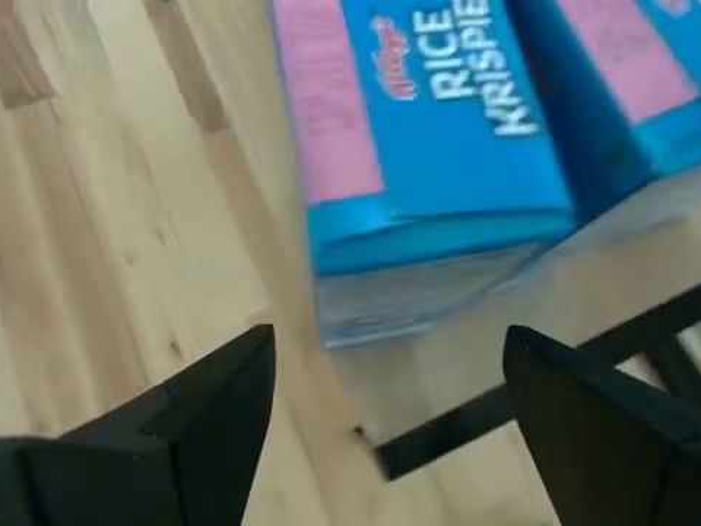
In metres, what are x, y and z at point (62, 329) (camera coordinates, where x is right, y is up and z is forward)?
(-0.200, -0.046, 0.323)

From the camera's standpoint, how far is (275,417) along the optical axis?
1.039 ft

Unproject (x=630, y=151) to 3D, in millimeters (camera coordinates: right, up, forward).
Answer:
(49, 19, 82)

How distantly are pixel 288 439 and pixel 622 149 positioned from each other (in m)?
0.282

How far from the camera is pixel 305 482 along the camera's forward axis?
1.004ft

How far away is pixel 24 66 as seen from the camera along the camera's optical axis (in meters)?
0.383

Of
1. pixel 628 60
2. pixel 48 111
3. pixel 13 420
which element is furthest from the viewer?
pixel 48 111

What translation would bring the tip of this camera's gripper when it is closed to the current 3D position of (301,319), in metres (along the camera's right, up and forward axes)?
(-0.045, -0.021, 0.229)

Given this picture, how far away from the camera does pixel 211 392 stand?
7.1 cm

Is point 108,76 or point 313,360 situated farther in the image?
point 108,76

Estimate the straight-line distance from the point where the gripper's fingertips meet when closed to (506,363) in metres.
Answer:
0.025

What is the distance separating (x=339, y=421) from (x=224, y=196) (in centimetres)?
18.6

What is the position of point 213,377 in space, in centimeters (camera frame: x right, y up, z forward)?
(-2.2, -1.9, 7.7)

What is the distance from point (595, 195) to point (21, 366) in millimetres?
359

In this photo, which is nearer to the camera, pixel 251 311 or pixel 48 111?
pixel 251 311

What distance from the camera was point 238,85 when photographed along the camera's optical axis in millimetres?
391

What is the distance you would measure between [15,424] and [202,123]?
0.823 feet

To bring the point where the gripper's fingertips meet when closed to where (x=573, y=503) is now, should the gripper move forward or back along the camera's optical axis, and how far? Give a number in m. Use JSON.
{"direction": "back", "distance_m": 0.030}

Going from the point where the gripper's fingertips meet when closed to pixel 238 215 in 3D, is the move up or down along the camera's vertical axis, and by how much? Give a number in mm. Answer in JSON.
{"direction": "up", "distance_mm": 55}

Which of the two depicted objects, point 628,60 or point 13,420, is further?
point 13,420

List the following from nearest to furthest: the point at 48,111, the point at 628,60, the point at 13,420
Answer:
the point at 628,60, the point at 13,420, the point at 48,111

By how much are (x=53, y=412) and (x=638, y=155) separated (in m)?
0.354

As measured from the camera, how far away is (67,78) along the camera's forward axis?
1.255ft

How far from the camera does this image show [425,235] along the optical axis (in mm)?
83

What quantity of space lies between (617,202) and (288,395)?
270 millimetres

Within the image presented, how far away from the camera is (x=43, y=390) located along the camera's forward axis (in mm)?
311

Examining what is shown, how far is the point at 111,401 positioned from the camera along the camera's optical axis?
31.2 cm
